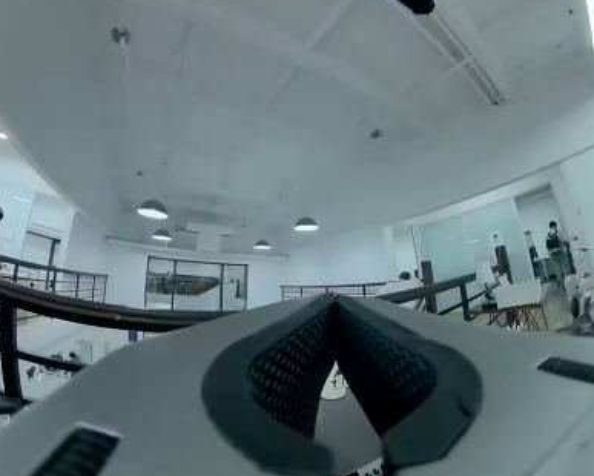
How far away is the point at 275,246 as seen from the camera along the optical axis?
7671 millimetres

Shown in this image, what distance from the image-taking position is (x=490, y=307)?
4.974 ft

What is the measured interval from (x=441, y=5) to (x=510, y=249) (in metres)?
4.663

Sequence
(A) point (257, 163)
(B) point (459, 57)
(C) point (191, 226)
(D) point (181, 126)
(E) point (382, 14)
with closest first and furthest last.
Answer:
1. (E) point (382, 14)
2. (B) point (459, 57)
3. (D) point (181, 126)
4. (A) point (257, 163)
5. (C) point (191, 226)

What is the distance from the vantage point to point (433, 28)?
1.489m

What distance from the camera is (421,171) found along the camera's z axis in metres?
3.639

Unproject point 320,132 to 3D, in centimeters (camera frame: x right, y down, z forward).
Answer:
(36.3, -179.5, 366.4)

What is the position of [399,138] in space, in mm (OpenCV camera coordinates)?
(1917, -1811, 3745)

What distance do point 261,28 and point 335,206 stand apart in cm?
438.1

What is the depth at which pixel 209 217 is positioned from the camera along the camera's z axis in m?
6.977

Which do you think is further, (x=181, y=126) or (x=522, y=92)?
(x=181, y=126)

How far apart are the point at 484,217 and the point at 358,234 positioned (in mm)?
2914

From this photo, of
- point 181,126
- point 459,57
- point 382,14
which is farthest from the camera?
point 181,126

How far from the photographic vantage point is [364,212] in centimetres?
492.2

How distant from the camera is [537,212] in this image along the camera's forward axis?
3633mm

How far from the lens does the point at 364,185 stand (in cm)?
484.4

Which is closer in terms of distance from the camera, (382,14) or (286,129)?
(382,14)

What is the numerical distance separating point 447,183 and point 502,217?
1.883 meters

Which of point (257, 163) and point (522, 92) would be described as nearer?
point (522, 92)

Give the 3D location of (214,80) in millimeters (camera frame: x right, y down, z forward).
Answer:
(-1187, -1997, 2564)

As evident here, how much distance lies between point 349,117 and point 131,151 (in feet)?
14.091

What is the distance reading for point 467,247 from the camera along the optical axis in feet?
14.567

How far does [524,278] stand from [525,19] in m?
4.532
